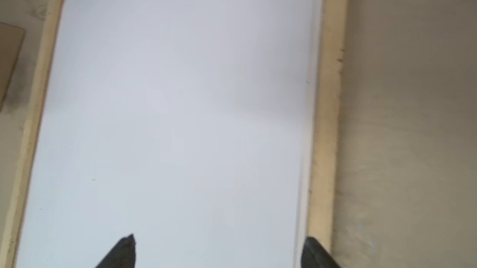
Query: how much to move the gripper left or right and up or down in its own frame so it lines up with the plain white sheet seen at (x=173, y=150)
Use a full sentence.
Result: To line the gripper up with the plain white sheet seen at (x=173, y=150) in its own frame, it should move 3.8 centimetres left and 5.6 centimetres down.
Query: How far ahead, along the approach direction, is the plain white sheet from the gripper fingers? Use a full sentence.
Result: The remaining forward travel before the fingers are even with the plain white sheet is 14.1 centimetres.
